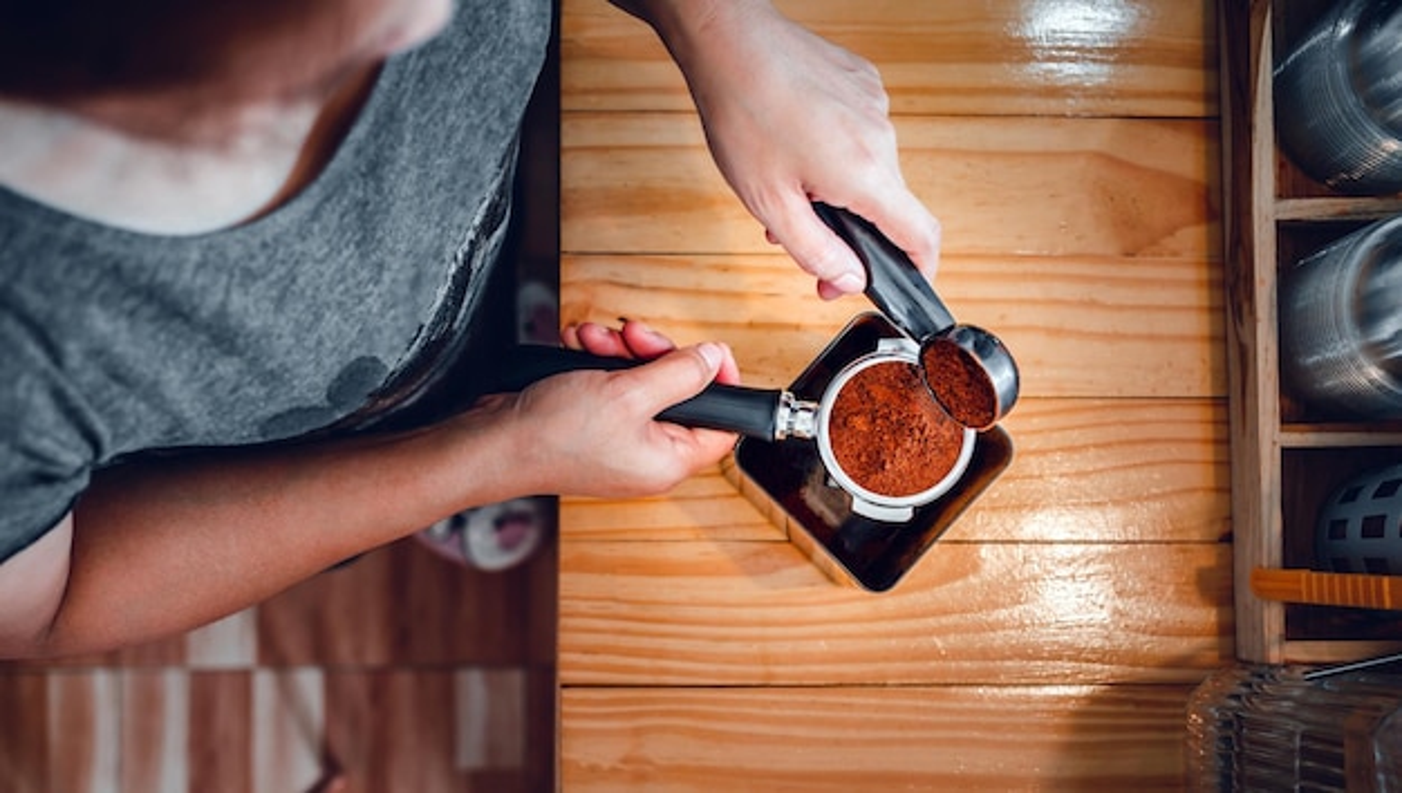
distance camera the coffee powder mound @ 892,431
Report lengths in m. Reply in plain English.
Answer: The camera sees the coffee powder mound @ 892,431 at a depth of 0.629 m.
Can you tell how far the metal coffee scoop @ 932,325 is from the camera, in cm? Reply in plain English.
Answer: The metal coffee scoop @ 932,325 lies at roughly 59.7 cm from the camera.
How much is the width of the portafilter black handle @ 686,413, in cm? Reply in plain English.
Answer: The width across the portafilter black handle @ 686,413 works out to 2.6 cm.
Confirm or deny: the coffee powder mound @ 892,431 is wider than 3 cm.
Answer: yes
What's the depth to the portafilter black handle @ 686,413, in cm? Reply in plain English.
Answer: In this image, the depth of the portafilter black handle @ 686,413 is roughly 61.6 cm.
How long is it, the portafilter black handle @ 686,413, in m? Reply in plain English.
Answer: At its longest, the portafilter black handle @ 686,413 measures roughly 0.123 m.
